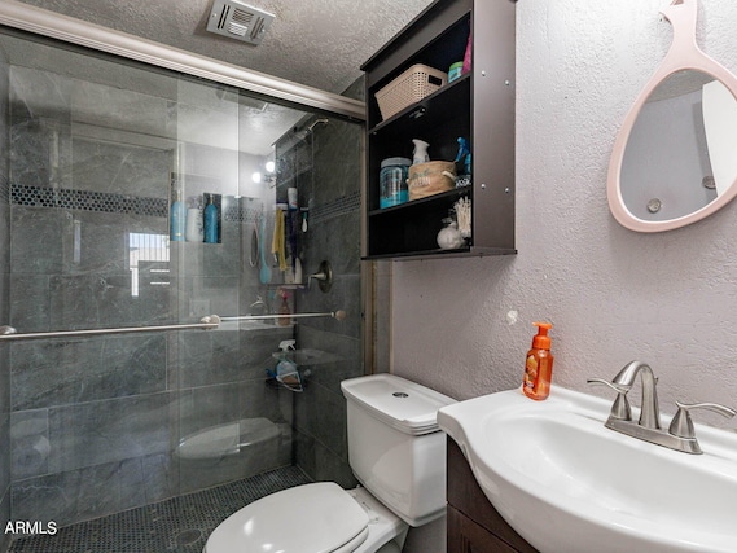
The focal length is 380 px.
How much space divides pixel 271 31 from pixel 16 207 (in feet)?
4.22

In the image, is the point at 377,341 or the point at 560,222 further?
the point at 377,341

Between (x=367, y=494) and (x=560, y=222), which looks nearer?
(x=560, y=222)

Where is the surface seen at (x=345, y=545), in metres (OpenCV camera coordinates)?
(-0.06, 0.74, 1.04)

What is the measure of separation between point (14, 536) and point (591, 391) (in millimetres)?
2331

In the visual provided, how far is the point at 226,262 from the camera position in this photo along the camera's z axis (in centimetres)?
174

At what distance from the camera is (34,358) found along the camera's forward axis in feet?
5.55

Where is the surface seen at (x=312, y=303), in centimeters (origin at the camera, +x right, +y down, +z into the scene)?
(-26, 13, 180)

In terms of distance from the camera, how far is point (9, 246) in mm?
1594

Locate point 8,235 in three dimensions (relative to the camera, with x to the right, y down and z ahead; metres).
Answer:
(-1.48, -0.17, 1.59)

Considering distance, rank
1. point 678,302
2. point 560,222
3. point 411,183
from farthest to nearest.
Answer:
point 411,183
point 560,222
point 678,302

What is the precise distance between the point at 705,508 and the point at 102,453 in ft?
7.33

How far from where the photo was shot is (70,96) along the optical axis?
163 cm

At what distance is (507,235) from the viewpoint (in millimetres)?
1050

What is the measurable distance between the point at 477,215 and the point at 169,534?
185cm

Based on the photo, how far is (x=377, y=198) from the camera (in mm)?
1464

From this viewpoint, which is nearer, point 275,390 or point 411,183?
point 411,183

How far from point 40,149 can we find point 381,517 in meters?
1.99

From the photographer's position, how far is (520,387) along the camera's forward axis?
1.02 metres

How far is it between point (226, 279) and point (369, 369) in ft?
2.53

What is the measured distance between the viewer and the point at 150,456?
184 cm

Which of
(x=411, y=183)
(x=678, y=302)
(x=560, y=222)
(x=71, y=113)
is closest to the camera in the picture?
(x=678, y=302)

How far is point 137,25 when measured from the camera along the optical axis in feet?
4.79
